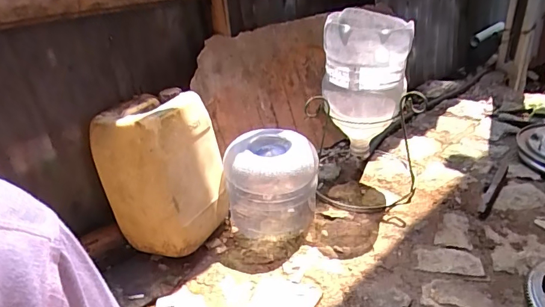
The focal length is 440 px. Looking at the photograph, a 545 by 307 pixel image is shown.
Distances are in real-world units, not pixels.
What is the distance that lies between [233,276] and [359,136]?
1.758 ft

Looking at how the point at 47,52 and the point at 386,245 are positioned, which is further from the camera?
the point at 386,245

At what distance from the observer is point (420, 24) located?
1930mm

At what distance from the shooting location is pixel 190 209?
1.112 metres

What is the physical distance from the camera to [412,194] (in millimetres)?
1345

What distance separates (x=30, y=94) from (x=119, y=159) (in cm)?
24.8

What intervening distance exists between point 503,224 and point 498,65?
1.092 metres

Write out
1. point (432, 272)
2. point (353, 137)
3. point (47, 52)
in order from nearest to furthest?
point (47, 52), point (432, 272), point (353, 137)

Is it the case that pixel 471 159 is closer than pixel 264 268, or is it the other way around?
pixel 264 268

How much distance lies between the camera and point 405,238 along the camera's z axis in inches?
46.47

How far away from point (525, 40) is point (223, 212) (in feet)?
5.218

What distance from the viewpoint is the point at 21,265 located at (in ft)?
0.626

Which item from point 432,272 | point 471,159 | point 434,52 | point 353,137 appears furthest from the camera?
point 434,52

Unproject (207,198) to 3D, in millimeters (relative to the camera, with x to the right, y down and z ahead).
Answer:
(-174, 119, 1165)

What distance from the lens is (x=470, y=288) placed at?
3.461 feet

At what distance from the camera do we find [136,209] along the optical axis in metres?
1.046

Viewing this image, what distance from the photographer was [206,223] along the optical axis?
3.843 ft

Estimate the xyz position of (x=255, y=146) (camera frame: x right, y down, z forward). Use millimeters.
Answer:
(-46, -19, 1223)

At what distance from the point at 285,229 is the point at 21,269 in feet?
3.524

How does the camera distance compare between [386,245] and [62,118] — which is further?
[386,245]

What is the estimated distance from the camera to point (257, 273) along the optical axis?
1.136m

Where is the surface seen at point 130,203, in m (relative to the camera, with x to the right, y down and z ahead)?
(-0.338, 0.118, 1.040)

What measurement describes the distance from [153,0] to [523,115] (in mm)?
1409
